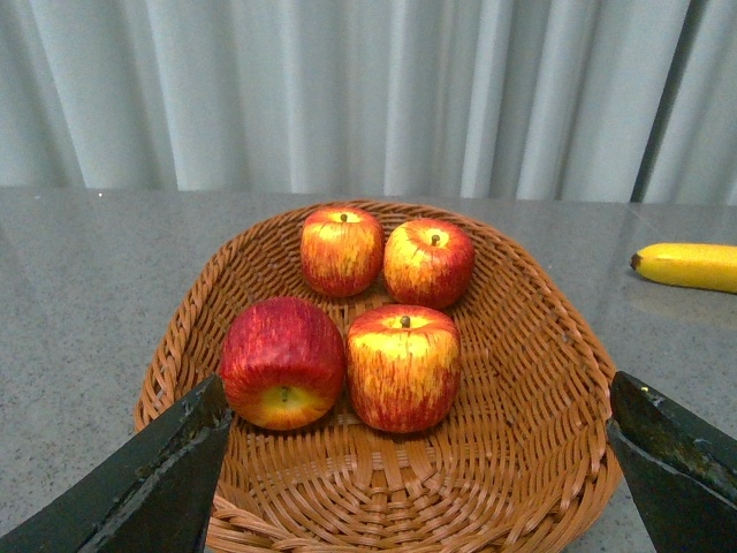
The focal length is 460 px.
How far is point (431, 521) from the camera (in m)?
0.217
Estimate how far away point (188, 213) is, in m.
0.595
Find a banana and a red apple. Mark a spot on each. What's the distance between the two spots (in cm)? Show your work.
Banana: pixel (676, 264), depth ~ 43.2 cm
Red apple: pixel (341, 248), depth ~ 35.5 cm
Gap in the image plane ~ 31.3 cm
Depth gap = 43.2 - 35.5 = 7.7 cm
Distance = sqrt(gap in the image plane**2 + depth gap**2) = sqrt(31.3**2 + 7.7**2) = 32.2 cm
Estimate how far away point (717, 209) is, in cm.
63.6
